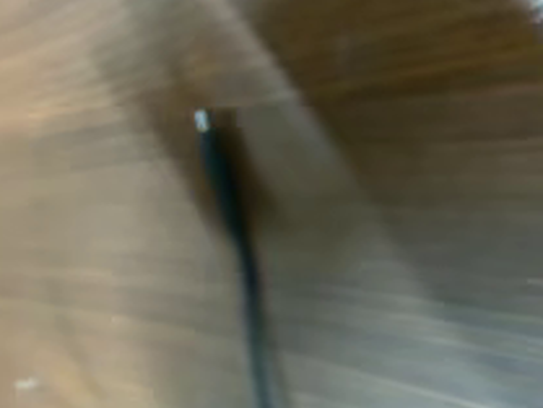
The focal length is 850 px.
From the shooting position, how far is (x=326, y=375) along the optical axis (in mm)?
254

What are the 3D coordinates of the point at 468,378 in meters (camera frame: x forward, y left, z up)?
(0.208, -0.047, -0.042)

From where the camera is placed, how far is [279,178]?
0.25 meters

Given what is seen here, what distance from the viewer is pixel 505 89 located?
0.602 feet

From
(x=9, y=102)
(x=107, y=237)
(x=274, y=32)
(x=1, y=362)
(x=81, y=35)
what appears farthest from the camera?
(x=1, y=362)

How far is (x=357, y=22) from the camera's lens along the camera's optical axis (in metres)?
0.21

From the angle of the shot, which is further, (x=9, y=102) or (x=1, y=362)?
(x=1, y=362)

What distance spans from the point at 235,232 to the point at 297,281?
2.9 cm

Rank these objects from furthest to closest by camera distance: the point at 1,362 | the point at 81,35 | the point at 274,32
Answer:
the point at 1,362 > the point at 81,35 > the point at 274,32

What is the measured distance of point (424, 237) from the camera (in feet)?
0.69

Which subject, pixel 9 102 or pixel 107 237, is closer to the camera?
pixel 107 237

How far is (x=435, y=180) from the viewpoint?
0.668 feet

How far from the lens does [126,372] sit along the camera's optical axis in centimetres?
37.6

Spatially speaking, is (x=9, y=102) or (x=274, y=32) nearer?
(x=274, y=32)

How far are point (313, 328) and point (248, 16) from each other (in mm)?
94

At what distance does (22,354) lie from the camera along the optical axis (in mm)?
496

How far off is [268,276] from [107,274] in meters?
0.12

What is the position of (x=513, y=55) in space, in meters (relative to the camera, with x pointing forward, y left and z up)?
(0.180, -0.049, 0.030)

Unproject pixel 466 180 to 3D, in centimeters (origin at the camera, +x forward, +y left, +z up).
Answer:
(19.7, -4.3, 0.5)

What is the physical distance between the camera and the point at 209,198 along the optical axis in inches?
11.27

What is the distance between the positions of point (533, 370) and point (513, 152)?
49 millimetres

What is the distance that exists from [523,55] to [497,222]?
3.7cm

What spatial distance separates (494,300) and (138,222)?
171mm
